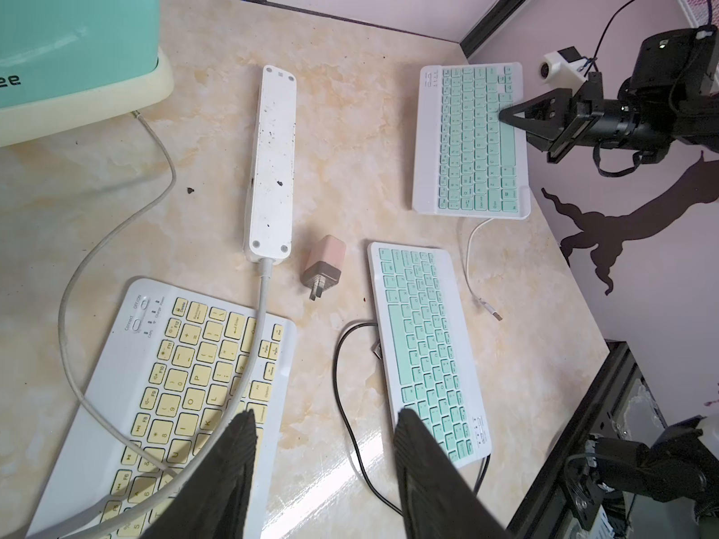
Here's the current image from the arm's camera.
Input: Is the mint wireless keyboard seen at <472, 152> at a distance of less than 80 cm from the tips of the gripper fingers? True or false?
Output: True.
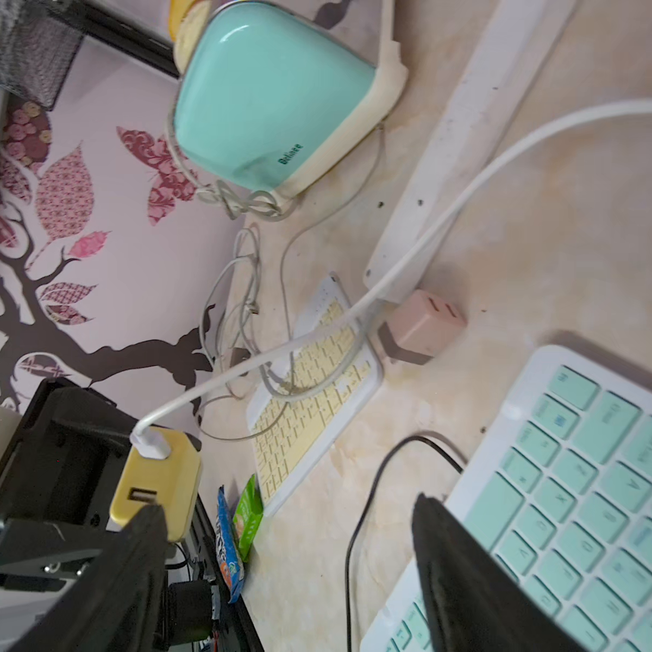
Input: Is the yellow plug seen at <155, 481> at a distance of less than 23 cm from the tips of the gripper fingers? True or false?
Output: True.
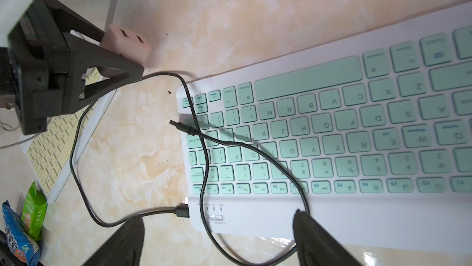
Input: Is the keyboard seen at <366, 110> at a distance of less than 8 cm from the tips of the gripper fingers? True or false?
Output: False.
